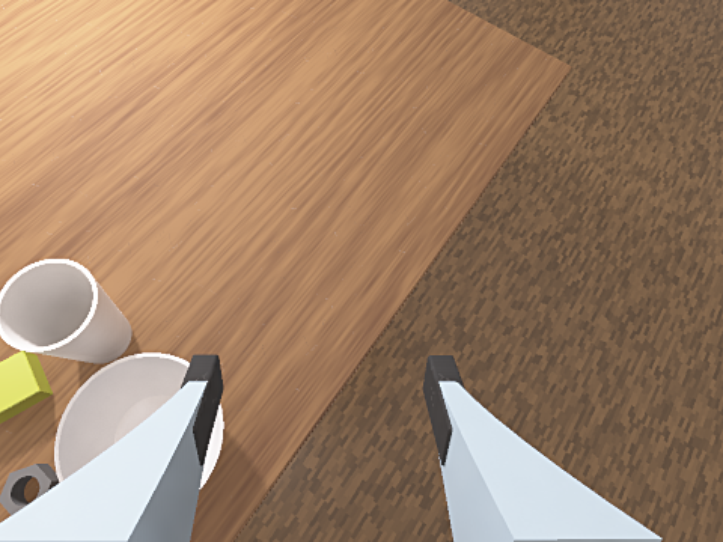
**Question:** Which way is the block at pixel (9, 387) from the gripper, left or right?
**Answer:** left

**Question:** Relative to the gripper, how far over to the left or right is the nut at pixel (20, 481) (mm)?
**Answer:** left: 231 millimeters

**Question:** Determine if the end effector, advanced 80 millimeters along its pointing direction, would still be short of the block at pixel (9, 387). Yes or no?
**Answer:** yes

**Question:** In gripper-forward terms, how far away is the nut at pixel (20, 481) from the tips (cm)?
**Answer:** 10.3 centimeters

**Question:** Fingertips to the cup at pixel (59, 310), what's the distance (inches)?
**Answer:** 12.1 inches

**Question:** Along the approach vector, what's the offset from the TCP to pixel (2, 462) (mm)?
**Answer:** 120 millimeters

